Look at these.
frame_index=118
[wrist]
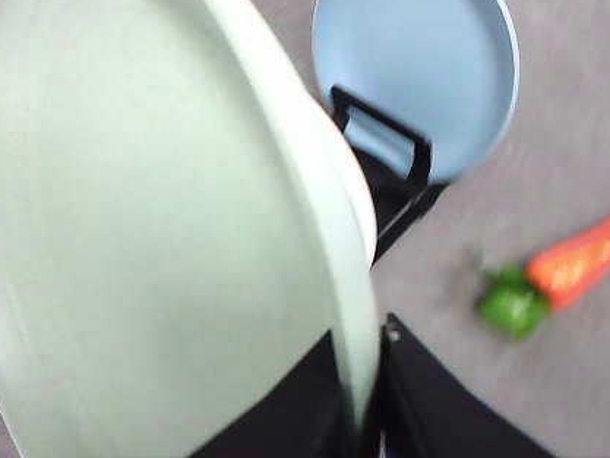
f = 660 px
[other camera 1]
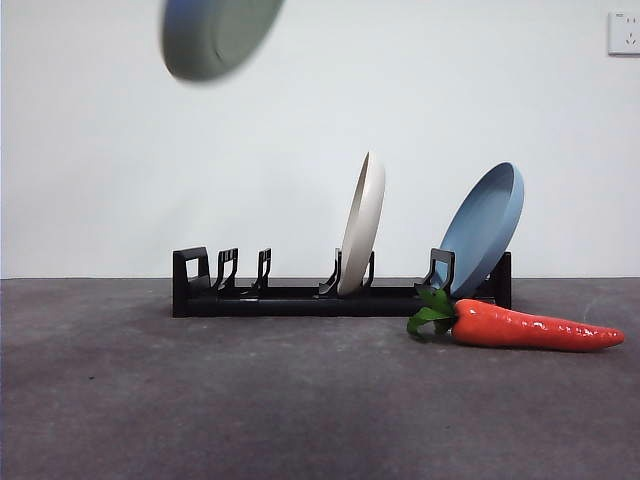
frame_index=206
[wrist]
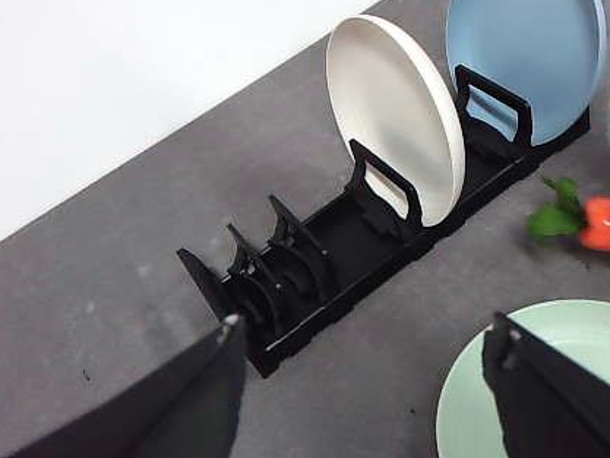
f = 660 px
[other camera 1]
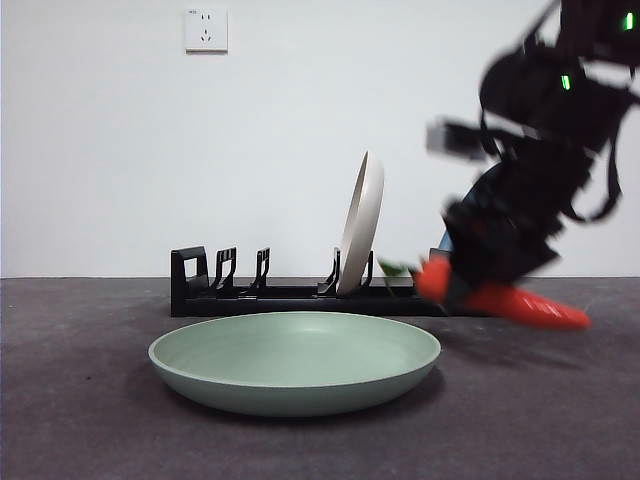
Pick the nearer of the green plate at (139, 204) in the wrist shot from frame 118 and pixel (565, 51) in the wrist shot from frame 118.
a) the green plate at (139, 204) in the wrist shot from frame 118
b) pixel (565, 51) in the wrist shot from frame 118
a
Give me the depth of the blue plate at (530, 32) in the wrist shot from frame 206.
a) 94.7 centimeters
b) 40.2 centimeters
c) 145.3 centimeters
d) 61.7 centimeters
d
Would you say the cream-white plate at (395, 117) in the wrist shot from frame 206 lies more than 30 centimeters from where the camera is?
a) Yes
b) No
a
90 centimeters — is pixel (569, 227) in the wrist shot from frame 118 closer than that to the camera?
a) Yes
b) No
a
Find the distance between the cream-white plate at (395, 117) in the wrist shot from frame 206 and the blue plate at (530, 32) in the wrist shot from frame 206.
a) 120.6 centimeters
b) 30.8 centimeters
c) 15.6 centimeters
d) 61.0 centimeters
c
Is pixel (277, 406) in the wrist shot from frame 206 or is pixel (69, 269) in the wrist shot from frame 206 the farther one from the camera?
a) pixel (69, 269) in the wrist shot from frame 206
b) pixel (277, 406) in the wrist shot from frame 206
a
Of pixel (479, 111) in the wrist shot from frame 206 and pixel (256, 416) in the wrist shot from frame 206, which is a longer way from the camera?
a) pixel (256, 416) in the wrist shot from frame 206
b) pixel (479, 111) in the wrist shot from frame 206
b
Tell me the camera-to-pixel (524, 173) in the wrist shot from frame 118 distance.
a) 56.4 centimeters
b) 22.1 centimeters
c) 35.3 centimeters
a
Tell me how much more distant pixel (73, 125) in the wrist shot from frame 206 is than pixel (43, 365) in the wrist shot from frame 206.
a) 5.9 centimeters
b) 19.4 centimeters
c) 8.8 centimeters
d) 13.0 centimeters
d
